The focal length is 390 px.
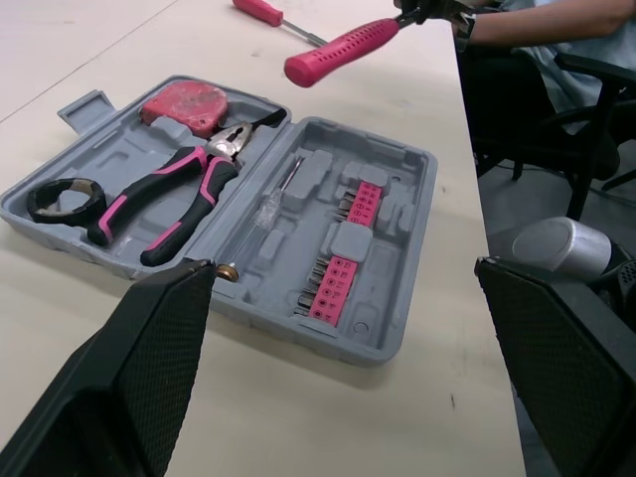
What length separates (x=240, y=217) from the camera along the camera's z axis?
9.74 inches

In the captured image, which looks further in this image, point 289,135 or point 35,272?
point 289,135

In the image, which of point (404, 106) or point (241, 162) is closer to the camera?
point (241, 162)

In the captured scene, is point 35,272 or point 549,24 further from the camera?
point 549,24

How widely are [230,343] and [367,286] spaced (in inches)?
3.32

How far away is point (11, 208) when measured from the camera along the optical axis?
0.23m

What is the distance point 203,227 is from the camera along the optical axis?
238 mm

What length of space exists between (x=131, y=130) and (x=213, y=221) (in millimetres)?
122

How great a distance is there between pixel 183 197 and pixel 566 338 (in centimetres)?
24.5

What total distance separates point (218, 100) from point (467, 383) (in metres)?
0.28

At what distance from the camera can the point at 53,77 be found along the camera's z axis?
1.223ft

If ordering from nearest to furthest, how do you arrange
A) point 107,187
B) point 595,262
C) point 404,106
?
point 107,187 → point 595,262 → point 404,106

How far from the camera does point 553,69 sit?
0.91m

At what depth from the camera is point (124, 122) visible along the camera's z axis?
0.30 meters

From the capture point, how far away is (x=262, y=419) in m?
0.19

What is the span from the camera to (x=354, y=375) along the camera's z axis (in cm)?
20.6

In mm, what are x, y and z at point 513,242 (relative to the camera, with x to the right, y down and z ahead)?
(206, 3, 417)

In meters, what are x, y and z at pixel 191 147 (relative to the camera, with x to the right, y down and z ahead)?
(-0.094, -0.067, 0.284)

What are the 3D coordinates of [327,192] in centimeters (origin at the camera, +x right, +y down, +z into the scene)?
(0.5, -3.5, 28.6)

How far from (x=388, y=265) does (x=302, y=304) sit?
0.07 m

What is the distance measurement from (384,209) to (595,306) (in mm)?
208

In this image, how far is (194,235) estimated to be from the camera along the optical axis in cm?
23.3

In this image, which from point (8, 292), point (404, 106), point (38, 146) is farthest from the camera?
point (404, 106)
